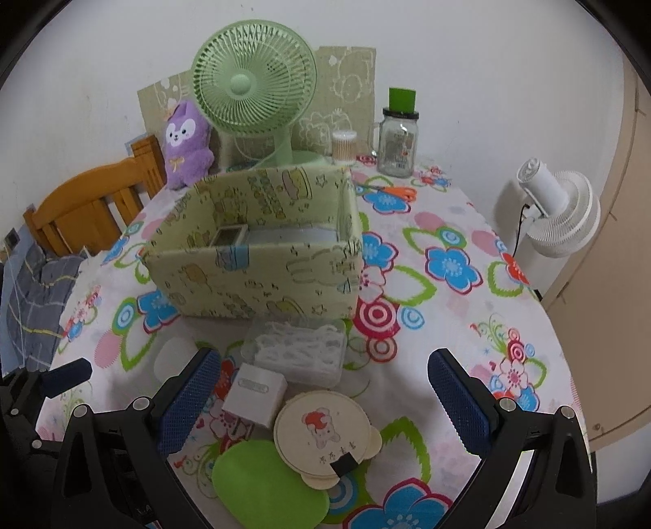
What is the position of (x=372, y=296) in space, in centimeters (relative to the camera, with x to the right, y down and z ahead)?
(5.2, 2.0, 26.4)

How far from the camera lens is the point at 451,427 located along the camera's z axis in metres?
0.164

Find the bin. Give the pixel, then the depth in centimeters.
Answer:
(261, 281), 19.9 centimeters

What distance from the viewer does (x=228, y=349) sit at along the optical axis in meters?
0.226

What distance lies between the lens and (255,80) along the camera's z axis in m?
0.265

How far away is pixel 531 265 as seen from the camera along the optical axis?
0.889m

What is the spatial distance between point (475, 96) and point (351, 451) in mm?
743

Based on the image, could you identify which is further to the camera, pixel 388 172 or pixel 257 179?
pixel 388 172

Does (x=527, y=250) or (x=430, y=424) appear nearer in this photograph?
(x=430, y=424)

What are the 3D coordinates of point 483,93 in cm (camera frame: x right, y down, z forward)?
(40.7, -47.2, 40.9)

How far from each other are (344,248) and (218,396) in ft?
0.554

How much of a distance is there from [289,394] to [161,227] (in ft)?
0.659

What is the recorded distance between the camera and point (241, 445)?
157 millimetres

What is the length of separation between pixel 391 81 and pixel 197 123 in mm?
446

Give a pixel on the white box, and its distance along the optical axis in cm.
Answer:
(255, 394), 17.3 cm

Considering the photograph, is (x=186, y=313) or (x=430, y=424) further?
(x=186, y=313)

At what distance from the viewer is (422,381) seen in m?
0.197

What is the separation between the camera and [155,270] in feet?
0.618

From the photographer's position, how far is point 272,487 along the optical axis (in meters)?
0.134
